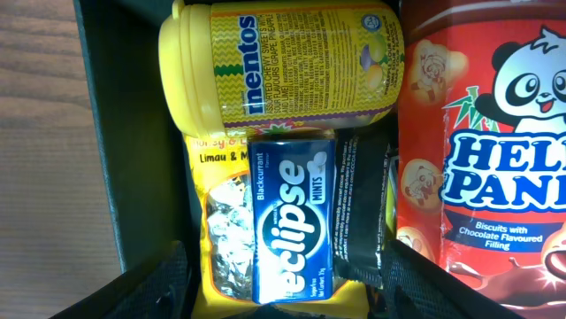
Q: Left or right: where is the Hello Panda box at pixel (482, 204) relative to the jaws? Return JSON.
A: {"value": "right"}
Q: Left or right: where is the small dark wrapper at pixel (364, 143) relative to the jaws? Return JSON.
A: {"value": "right"}
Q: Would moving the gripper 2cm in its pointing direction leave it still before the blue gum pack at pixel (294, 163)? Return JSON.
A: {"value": true}
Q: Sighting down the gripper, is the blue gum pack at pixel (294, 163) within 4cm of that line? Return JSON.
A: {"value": true}
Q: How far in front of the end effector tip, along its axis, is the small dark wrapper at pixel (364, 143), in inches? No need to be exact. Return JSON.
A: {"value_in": 2}
